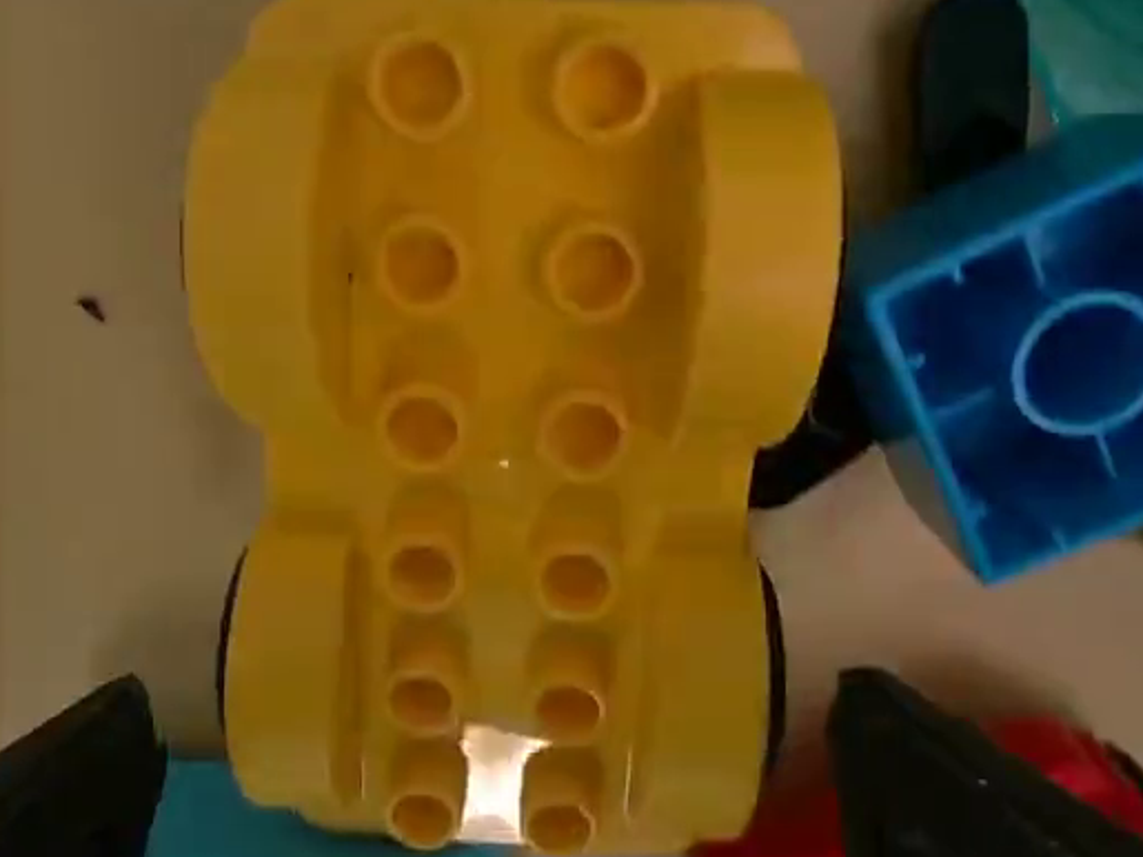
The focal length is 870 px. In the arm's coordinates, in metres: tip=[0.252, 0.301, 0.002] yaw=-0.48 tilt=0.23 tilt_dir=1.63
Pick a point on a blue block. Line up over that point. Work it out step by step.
Blue block: pixel (1037, 343)
Spot straight below the gripper: (501, 696)
Gap right in the picture ~ 0.052 m
Gap up in the picture ~ 0.042 m
Picture right, in the arm's axes = (cos(yaw), sin(yaw)) = (cos(-0.48), sin(-0.48)) = (0.887, -0.462)
Picture up, in the arm's axes = (-sin(yaw), cos(yaw)) = (0.462, 0.887)
Move = gap right * picture right + gap up * picture up = 0.052 * (0.887, -0.462) + 0.042 * (0.462, 0.887) = (0.066, 0.013) m
New position = tip + move = (0.252, 0.301) + (0.066, 0.013) = (0.318, 0.314) m
Length of the move = sqrt(0.066**2 + 0.013**2) = 0.067 m
Lined up to begin with (within 0.02 m)? 0.067 >= 0.02, so no
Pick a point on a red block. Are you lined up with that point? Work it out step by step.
Red block: pixel (806, 840)
Spot straight below the gripper: (501, 696)
Gap right in the picture ~ 0.038 m
Gap up in the picture ~ -0.026 m
Picture right, in the arm's axes = (cos(yaw), sin(yaw)) = (cos(-0.48), sin(-0.48)) = (0.887, -0.462)
Picture up, in the arm's axes = (-sin(yaw), cos(yaw)) = (0.462, 0.887)
Move = gap right * picture right + gap up * picture up = 0.038 * (0.887, -0.462) + (-0.026) * (0.462, 0.887) = (0.022, -0.041) m
New position = tip + move = (0.252, 0.301) + (0.022, -0.041) = (0.274, 0.260) m
Length of the move = sqrt(0.022**2 + (-0.041)**2) = 0.047 m
Lined up (within 0.02 m)? 0.047 >= 0.02, so no
